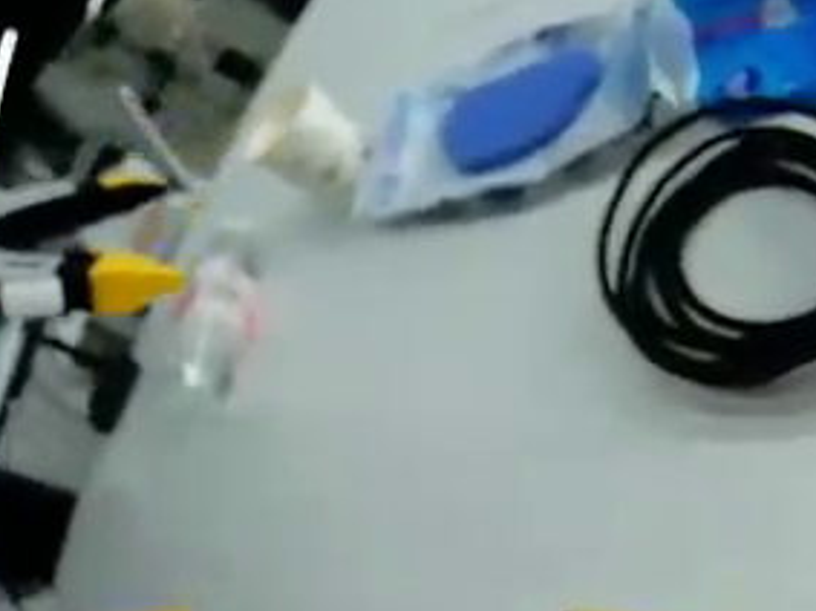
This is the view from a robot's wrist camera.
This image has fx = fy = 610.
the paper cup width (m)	0.06
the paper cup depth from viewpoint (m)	0.37
